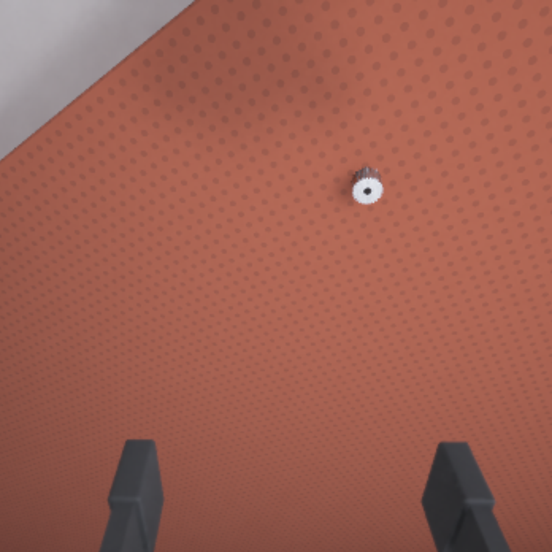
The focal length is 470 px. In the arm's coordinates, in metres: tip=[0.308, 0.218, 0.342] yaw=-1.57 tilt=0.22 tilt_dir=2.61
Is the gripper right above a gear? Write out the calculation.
Gear: at (367, 186)
Where the gripper would land: (318, 87)
Offset right in the picture ~ 0.047 m
Offset up in the picture ~ -0.070 m
Picture right, in the arm's axes = (cos(yaw), sin(yaw)) = (cos(-1.57), sin(-1.57)) = (0.001, -1.000)
Picture up, in the arm's axes = (-sin(yaw), cos(yaw)) = (1.000, 0.001)
Move = offset right * picture right + offset up * picture up = 0.047 * (0.001, -1.000) + (-0.070) * (1.000, 0.001) = (-0.070, -0.047) m
Goal = tip + move = (0.308, 0.218) + (-0.070, -0.047) = (0.238, 0.171) m
Distance to move = sqrt((-0.070)**2 + (-0.047)**2) = 0.084 m
Lined up (within 0.02 m)? 0.084 >= 0.02, so no
